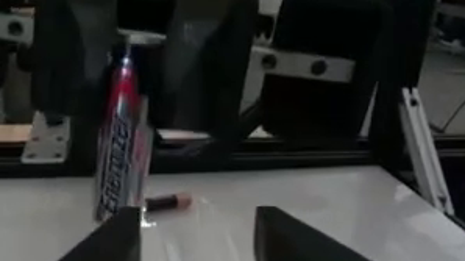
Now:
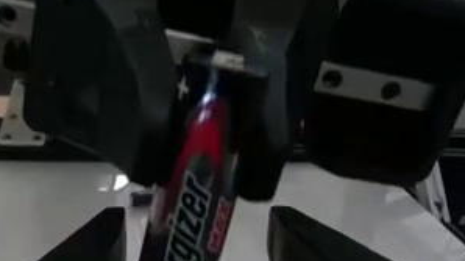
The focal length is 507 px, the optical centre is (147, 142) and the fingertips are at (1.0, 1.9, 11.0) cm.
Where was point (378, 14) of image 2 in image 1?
[305, 10]
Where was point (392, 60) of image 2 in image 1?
[318, 44]
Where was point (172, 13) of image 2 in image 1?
[133, 17]
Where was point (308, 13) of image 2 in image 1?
[234, 10]
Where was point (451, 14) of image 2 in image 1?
[355, 4]
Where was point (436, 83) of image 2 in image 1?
[355, 59]
